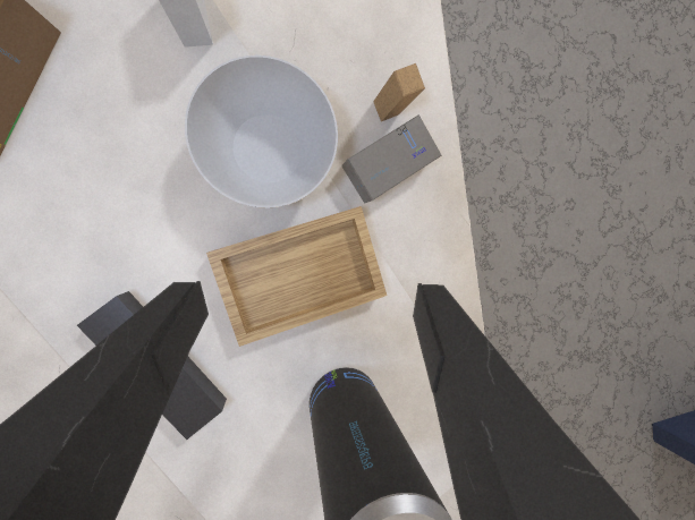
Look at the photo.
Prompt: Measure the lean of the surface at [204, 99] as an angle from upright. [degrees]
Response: around 12°

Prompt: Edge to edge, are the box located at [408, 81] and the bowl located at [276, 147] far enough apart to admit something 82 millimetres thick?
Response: no

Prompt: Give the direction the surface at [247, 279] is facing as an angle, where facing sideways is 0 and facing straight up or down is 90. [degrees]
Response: around 90°

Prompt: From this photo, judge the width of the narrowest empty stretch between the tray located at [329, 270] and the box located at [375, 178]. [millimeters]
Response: around 8 millimetres

